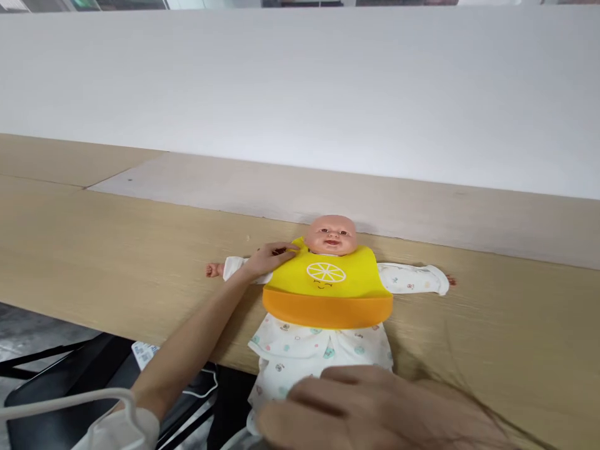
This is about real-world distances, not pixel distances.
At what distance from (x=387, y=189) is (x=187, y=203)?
64.9 cm

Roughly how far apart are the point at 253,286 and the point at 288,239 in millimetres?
171

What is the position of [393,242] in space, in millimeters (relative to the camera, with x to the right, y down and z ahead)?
(251, 62, 506)

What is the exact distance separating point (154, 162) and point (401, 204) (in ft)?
3.23

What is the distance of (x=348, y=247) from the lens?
0.38m

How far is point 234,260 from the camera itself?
42.7 cm

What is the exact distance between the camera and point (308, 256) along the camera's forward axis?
0.41m

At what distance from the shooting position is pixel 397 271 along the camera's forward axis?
0.40 metres

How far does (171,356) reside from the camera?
272 millimetres

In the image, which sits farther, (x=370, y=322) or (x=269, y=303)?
(x=269, y=303)

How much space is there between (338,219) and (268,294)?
0.23m

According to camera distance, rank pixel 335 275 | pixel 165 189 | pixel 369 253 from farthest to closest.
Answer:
1. pixel 165 189
2. pixel 369 253
3. pixel 335 275

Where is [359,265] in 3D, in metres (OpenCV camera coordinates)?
(0.117, 0.104, 0.375)

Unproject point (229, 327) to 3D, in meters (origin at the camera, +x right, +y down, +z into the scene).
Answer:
(-0.125, 0.241, 0.351)

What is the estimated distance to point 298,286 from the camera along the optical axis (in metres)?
0.34

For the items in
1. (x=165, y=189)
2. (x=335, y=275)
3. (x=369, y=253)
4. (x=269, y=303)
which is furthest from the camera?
(x=165, y=189)

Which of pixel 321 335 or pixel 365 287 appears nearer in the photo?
pixel 321 335

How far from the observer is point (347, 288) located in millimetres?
328

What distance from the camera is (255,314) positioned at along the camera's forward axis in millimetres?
372

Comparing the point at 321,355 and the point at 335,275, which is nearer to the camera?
the point at 321,355

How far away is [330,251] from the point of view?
37.9 cm

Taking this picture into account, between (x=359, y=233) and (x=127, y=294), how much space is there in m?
0.54

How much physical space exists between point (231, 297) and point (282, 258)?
0.12 metres
